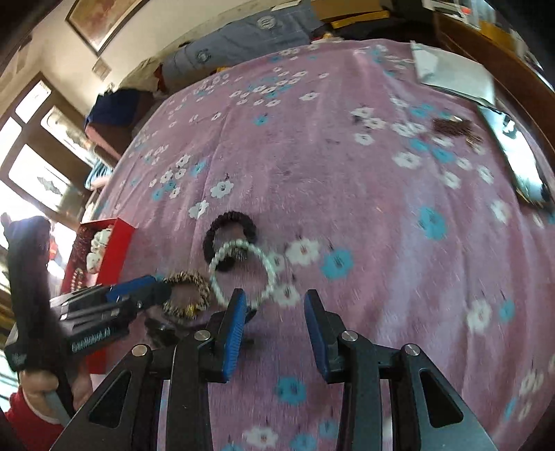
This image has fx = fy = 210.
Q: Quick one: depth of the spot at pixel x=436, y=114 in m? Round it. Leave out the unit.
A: 0.16
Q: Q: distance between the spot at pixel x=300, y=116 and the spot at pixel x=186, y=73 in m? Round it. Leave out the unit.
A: 1.74
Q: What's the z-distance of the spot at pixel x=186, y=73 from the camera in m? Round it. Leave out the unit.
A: 1.24
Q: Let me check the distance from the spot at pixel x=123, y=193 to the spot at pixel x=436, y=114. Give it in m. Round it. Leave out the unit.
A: 0.53
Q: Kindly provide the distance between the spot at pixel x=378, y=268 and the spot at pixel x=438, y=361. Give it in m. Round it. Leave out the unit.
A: 0.08
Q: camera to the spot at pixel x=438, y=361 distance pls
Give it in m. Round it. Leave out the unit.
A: 0.09
